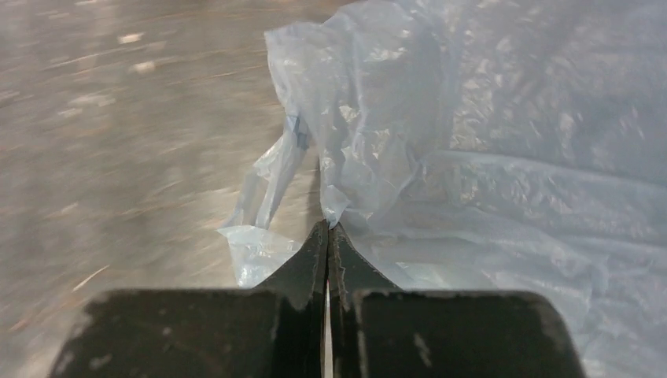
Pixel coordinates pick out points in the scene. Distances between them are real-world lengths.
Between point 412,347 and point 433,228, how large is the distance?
7.72 inches

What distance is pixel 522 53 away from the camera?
20.7 cm

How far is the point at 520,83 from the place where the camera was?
20.8cm

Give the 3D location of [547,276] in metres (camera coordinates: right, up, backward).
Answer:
(0.133, -0.053, -0.208)

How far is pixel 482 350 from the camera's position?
3.0cm

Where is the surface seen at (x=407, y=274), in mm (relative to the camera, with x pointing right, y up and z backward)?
(49, -54, -220)

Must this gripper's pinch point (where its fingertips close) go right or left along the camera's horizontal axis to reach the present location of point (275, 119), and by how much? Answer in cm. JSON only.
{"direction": "left", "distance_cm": 3.7}

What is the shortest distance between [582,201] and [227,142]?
233 millimetres

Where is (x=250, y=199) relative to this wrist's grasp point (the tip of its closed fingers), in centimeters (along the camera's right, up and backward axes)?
(-5.6, 1.0, -9.0)

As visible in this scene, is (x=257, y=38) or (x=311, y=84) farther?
(x=257, y=38)

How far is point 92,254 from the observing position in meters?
0.268

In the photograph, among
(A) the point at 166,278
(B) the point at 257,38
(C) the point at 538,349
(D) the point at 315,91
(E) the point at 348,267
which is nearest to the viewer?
(C) the point at 538,349

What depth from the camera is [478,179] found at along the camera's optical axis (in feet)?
0.695

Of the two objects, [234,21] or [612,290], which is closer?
[612,290]

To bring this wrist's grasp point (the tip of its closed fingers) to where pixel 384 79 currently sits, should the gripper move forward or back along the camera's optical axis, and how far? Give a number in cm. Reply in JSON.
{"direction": "forward", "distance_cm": 5.3}

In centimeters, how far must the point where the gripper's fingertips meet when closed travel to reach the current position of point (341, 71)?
10.2

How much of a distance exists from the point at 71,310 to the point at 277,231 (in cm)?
19.0

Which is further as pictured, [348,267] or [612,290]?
[612,290]

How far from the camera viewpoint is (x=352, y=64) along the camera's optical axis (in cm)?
20.1

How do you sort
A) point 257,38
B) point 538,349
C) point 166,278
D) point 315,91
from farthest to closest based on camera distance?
point 166,278 > point 257,38 > point 315,91 > point 538,349

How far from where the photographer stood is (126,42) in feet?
0.827

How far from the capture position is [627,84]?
198mm

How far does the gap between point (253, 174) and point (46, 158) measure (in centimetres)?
17.7

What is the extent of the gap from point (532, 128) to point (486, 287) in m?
0.103

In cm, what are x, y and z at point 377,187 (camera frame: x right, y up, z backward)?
(2.7, 0.2, -20.5)

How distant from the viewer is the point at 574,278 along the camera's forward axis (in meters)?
0.205

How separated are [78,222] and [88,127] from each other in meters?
0.076
